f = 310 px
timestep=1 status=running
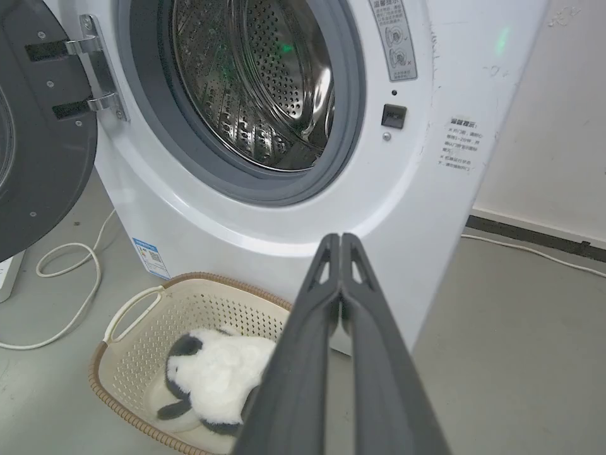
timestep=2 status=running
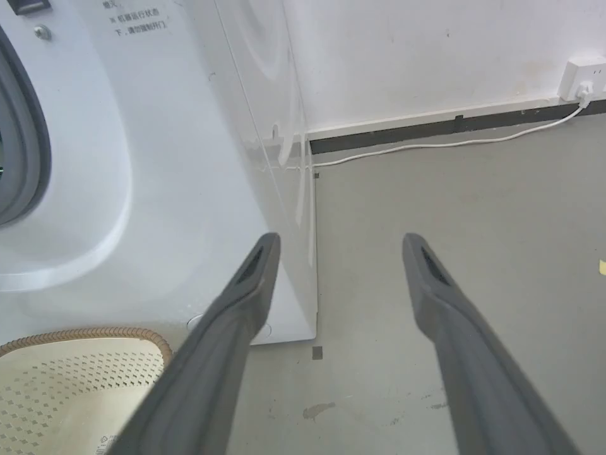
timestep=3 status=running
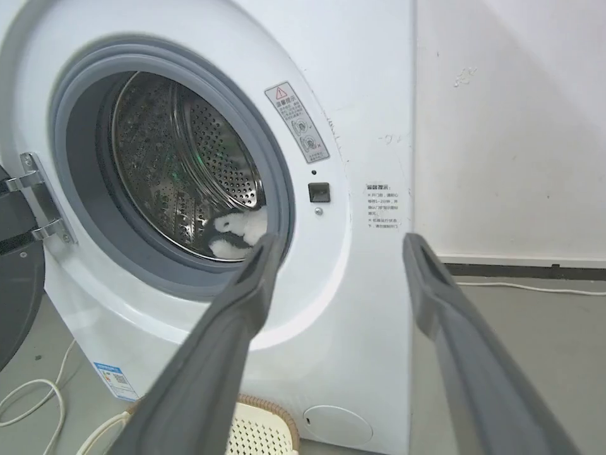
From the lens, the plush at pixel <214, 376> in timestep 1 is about 47 cm away.
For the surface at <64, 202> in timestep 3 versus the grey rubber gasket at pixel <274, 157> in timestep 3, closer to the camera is the grey rubber gasket at pixel <274, 157> in timestep 3.
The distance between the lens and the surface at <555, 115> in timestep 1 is 63 cm.
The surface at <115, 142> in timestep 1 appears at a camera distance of 51 cm.
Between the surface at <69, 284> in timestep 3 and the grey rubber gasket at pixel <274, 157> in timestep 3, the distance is 43 cm.
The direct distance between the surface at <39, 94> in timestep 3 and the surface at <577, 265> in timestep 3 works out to 113 cm.
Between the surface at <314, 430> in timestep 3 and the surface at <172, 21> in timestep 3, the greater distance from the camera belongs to the surface at <314, 430> in timestep 3.
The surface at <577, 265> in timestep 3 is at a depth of 74 cm.
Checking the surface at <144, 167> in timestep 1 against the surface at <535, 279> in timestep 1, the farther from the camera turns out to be the surface at <535, 279> in timestep 1.
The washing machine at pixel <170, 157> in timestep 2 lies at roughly 23 cm from the camera.
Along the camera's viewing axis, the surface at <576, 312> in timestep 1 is 65 cm out.
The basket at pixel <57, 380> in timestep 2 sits 47 cm from the camera.
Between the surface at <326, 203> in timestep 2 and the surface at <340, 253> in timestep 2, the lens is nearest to the surface at <340, 253> in timestep 2.
